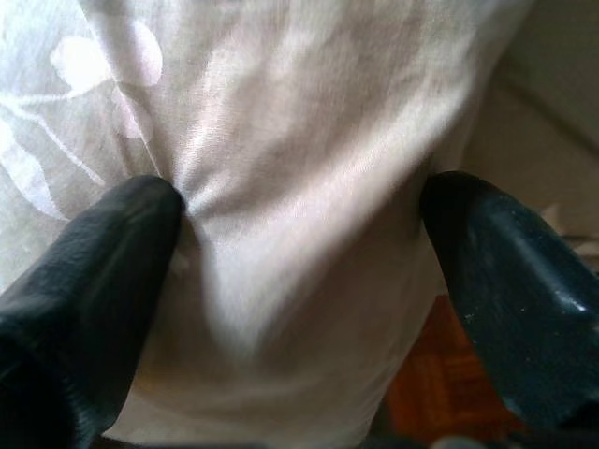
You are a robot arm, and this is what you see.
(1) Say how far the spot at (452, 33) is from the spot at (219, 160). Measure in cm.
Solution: Roughly 5.3 cm
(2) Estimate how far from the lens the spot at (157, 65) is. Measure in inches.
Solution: Roughly 3.2 in
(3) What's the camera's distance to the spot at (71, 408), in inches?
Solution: Roughly 2.3 in
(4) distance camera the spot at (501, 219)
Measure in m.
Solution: Roughly 0.069 m
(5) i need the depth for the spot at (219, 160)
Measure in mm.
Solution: Roughly 82 mm
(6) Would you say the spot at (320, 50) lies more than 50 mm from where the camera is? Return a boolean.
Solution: True
